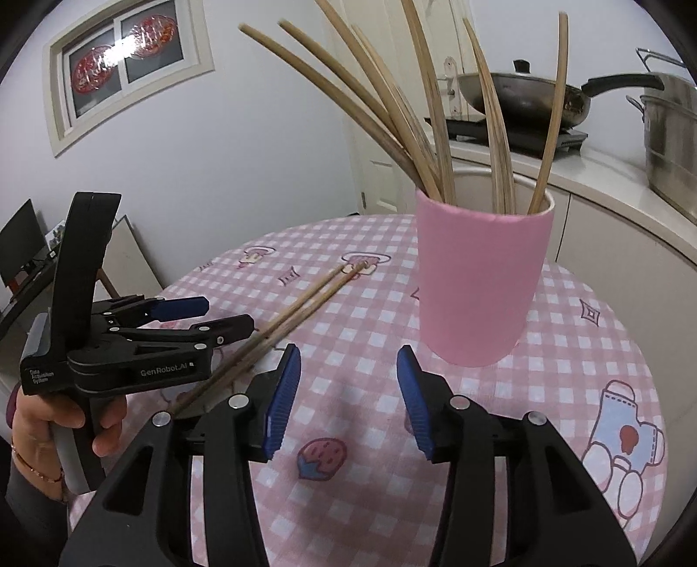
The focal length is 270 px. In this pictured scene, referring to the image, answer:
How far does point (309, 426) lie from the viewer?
0.15m

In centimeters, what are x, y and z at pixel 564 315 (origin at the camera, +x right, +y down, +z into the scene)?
(18.0, 2.5, 16.8)

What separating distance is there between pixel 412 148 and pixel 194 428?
140 mm

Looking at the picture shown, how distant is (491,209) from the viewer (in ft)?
0.53

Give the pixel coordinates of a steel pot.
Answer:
[671, 130]

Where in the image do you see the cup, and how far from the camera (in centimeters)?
[480, 280], 12.0 centimeters

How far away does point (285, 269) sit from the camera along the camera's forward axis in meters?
0.30

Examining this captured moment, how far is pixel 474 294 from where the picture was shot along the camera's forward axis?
12.6 centimetres

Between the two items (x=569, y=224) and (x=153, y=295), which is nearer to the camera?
(x=569, y=224)

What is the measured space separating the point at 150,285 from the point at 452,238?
1457mm

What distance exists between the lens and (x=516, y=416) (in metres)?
0.12

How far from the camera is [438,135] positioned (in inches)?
4.23

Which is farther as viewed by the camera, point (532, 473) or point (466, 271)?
point (466, 271)

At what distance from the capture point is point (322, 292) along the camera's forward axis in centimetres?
25.1

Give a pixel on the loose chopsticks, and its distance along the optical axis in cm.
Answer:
(278, 323), 22.6 cm

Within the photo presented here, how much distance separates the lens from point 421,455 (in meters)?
0.12

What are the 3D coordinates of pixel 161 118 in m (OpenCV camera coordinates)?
(-0.951, -0.853, 0.939)

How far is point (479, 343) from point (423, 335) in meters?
0.05

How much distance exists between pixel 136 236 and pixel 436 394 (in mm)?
1620

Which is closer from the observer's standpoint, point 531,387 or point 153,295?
point 531,387
